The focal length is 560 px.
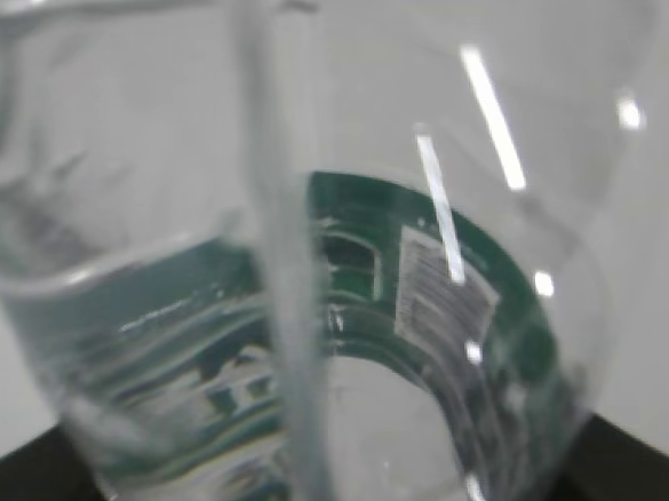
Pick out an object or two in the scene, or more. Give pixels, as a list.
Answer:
- green label (420,299)

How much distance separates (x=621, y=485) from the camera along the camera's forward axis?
65mm

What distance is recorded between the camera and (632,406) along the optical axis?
30.5 centimetres

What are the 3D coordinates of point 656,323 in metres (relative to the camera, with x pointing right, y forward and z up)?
(0.169, 0.301, -0.038)

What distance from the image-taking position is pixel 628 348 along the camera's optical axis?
0.992 feet

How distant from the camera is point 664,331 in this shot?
0.30m

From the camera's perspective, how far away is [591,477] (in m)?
0.07

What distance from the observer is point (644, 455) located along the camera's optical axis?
73 mm

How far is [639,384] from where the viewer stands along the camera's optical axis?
30.4 cm

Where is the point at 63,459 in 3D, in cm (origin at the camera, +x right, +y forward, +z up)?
(-3.3, 7.0, -2.5)

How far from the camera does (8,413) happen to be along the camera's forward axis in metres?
0.33
